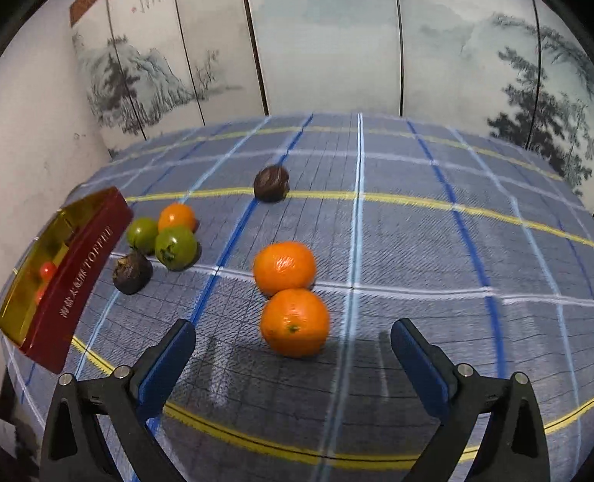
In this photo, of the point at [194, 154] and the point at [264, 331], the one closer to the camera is the point at [264, 331].
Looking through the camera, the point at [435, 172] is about 10.2 inches away.
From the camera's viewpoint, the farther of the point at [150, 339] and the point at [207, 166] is the point at [207, 166].
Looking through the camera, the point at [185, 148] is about 17.1 inches away.
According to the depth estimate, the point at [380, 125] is 15.7 inches from the camera.
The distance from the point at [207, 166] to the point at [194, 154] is 3.6 inches.
